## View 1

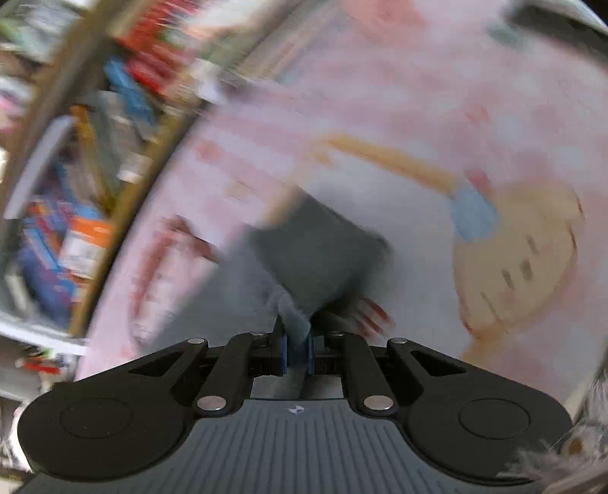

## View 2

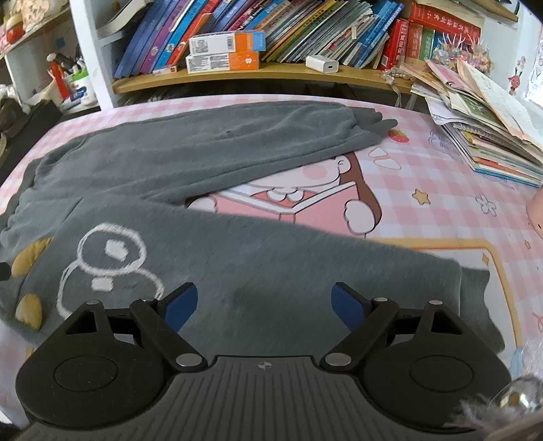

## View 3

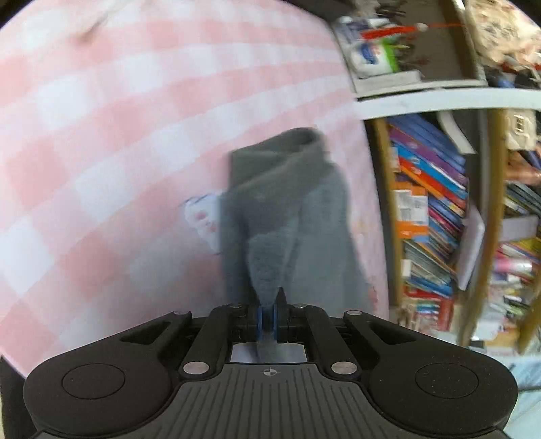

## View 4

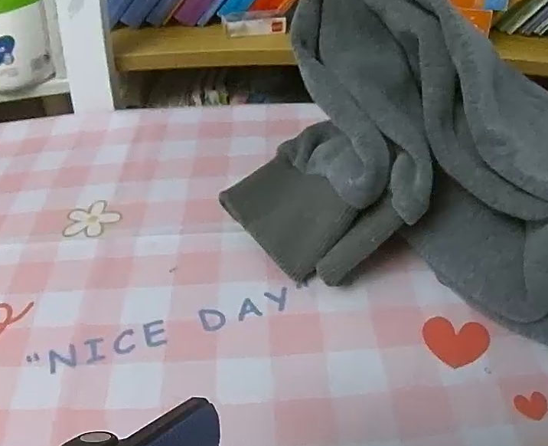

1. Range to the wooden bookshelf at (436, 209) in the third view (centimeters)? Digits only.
56.6
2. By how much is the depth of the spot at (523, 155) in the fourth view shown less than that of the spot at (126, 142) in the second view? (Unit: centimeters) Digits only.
7.6
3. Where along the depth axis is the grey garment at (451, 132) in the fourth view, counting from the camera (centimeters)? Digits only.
27.3
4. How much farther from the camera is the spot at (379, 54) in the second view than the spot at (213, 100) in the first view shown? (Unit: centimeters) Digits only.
6.2
